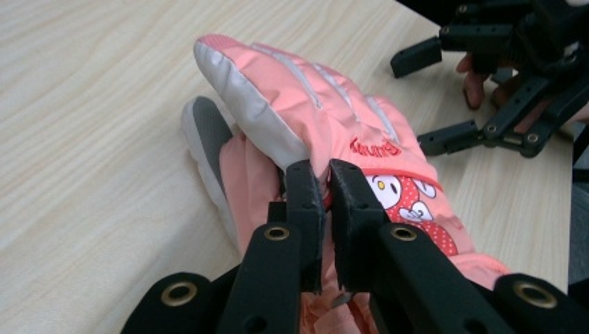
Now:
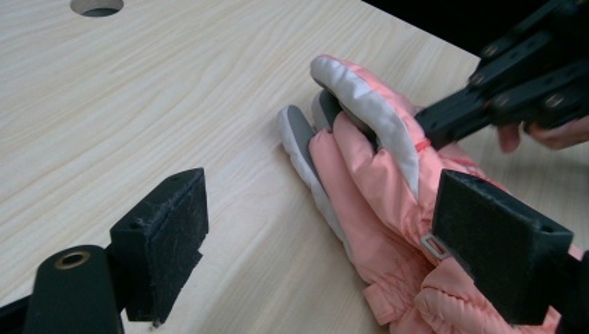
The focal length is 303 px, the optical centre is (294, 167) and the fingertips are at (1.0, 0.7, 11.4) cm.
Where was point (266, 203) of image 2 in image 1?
[161, 230]
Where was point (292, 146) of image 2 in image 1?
[199, 154]
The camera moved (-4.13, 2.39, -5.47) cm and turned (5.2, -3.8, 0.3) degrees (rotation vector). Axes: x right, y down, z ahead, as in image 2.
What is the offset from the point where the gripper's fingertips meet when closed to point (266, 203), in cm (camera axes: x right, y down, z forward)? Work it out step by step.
Match in image 1: (161, 230)
Lens distortion: small
Corrected for the turn = (161, 230) rotated by (-5.2, 3.8, -0.3) degrees = (182, 258)
Shift in x = 182 - 266 = -84 px
Pixels from centre = 182 - 294 = -112 px
Depth = (focal length × move right - pixels from centre × move ahead) / shift = (303 × (-4.13) - (-112) × (-5.47)) / (-84) = (-1251.39 - 612.64) / (-84) = -1864.03 / (-84) = 22.2 cm
Right of the camera = (x - centre x) × depth / focal length = (266 - 294) × 22.2 / 303 = -2.1 cm
Down from the camera = (y - centre y) × depth / focal length = (203 - 167) × 22.2 / 303 = 2.6 cm
From the fingertips = (right, down, depth) - fingertips = (-2.1, 2.6, 22.2) - (1.0, 0.7, 11.4) = (-3.1, 1.9, 10.8) cm
Between the fingers? no
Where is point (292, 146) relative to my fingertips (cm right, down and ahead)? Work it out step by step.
Match in image 1: (199, 154)
Lens distortion: small
Corrected for the turn = (199, 154) rotated by (-5.2, 3.8, -0.3) degrees = (221, 182)
Shift in x = 221 - 292 = -71 px
Pixels from centre = 221 - 294 = -73 px
Depth = (focal length × move right - pixels from centre × move ahead) / shift = (303 × (-4.13) - (-73) × (-5.47)) / (-71) = (-1251.39 - 399.31) / (-71) = -1650.7 / (-71) = 23.2 cm
Right of the camera = (x - centre x) × depth / focal length = (292 - 294) × 23.2 / 303 = -0.2 cm
Down from the camera = (y - centre y) × depth / focal length = (146 - 167) × 23.2 / 303 = -1.6 cm
From the fingertips = (right, down, depth) - fingertips = (-0.2, -1.6, 23.2) - (1.0, 0.7, 11.4) = (-1.2, -2.3, 11.8) cm
Between the fingers? no
